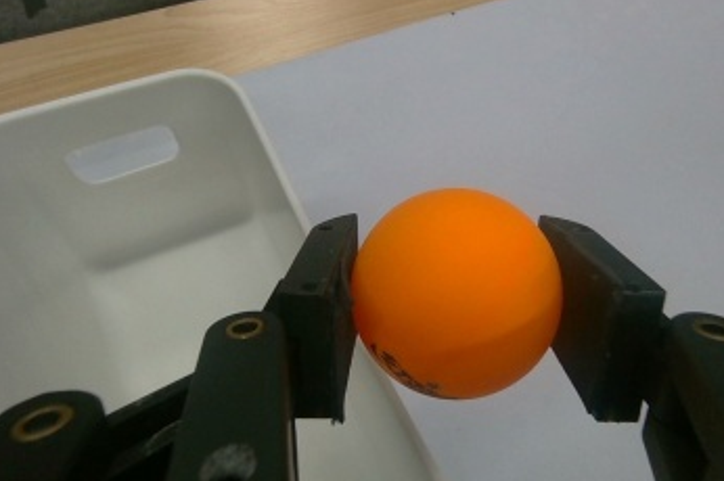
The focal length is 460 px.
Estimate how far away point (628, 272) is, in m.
0.077
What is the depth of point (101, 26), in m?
0.328
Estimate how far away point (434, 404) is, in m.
0.226
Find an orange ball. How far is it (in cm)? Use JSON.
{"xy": [455, 270], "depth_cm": 7.9}
